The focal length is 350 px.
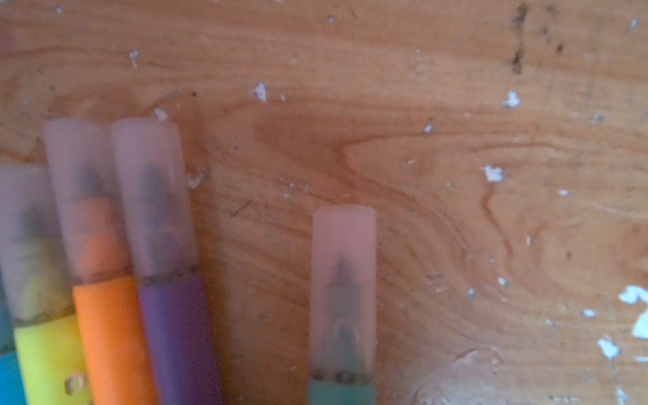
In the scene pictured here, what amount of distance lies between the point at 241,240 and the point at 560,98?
0.091 m

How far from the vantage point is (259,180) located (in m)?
0.095

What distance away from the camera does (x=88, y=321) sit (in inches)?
3.22

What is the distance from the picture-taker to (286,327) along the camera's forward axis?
9.5cm

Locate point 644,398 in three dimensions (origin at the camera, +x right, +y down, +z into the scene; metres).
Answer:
(0.089, 0.051, 0.092)

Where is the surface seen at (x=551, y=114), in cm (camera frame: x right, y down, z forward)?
(6.0, -2.1, 9.3)

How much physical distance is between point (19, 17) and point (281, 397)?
0.116 meters

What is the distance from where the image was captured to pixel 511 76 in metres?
0.094

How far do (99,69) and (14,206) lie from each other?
0.038 meters

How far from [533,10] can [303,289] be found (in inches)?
3.55

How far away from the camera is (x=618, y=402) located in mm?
92

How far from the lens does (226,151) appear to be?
0.095 meters

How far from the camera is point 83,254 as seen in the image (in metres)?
0.084

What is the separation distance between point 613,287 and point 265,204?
97 millimetres

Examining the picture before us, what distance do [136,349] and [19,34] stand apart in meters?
0.082

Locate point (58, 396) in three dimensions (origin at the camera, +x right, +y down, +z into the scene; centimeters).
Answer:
(-6.3, 4.4, 8.2)

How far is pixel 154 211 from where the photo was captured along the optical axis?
0.276 ft

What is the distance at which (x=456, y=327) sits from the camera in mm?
94
